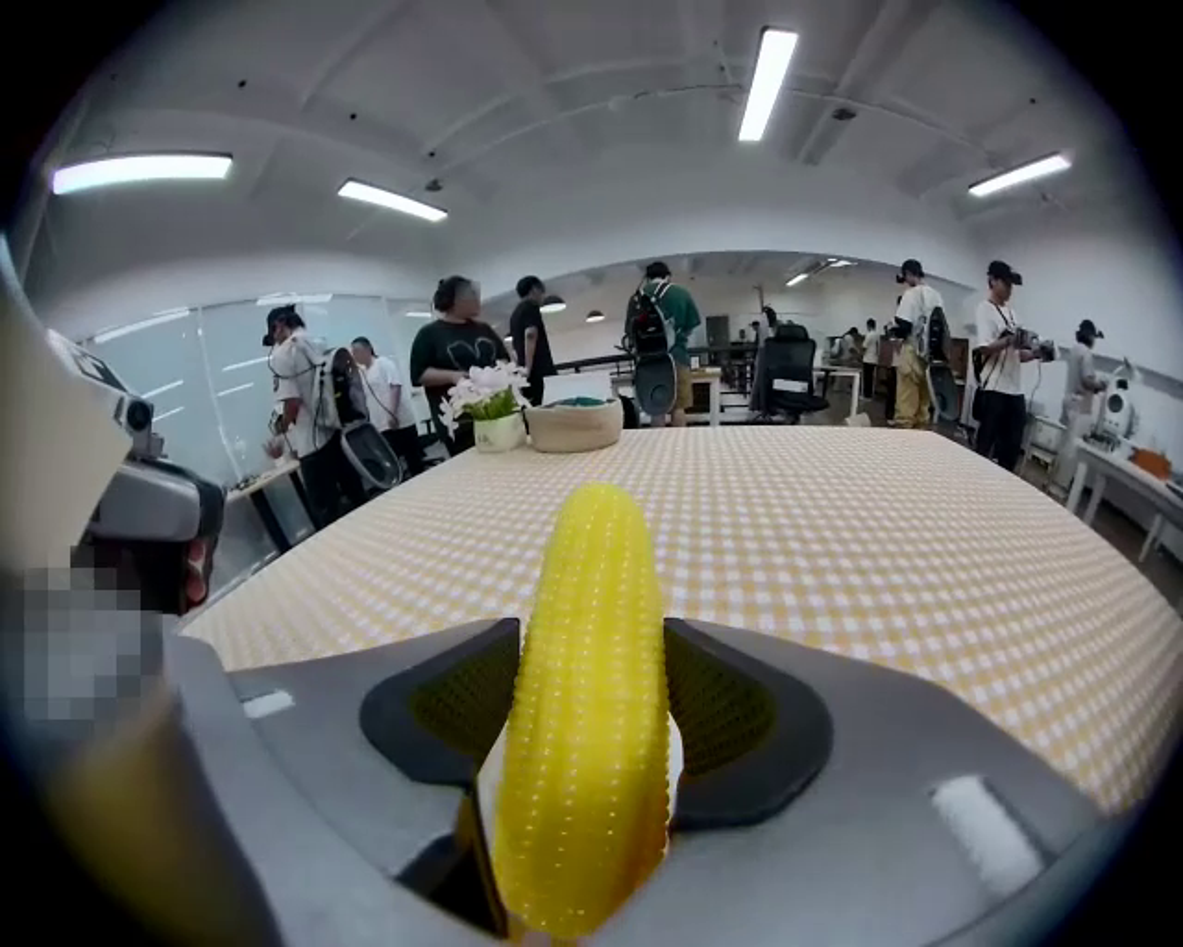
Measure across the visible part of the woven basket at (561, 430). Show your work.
Real size ≈ 18.8 cm
Opposite edges: (528, 432), (622, 423)
Size in the image = sqrt((622 - 528)^2 + (432 - 423)^2) = 94 px
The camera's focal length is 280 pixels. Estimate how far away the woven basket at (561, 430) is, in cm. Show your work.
Depth = focal length * real size / size in the image = 280 * 18.8 / 94 = 56.0 cm
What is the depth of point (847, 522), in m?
0.220
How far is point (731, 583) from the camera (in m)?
0.186
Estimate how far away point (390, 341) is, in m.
2.833
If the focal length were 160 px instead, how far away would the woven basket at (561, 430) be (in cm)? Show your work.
Depth = focal length * real size / size in the image = 160 * 18.8 / 94 = 32.0 cm
